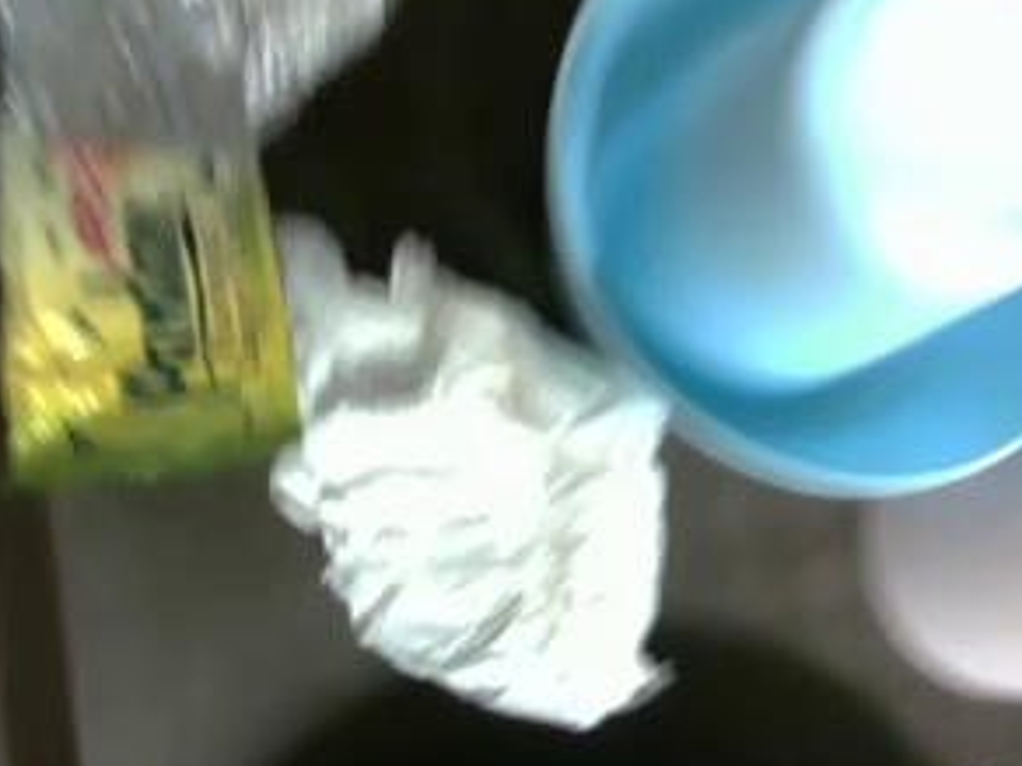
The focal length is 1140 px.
Operator: Is the white tissue's width under 4.8 centimetres? Write 1 for yes and 0 for no.
Robot: 0
Operator: From this vantage point, how far off is the yellow-green wrapper? Measure in centimetres.
Robot: 22.5
Operator: What's the minimum gripper opening that fits around the yellow-green wrapper? Measure in centimetres.
Robot: 5.3
Operator: At what distance from the camera does the white tissue appear? Measure in centimetres.
Robot: 20.7
Operator: Estimate the real-world distance between the yellow-green wrapper at pixel column 145, row 313 and the white tissue at pixel column 474, row 470. Measure in centimetres.
Robot: 7.4
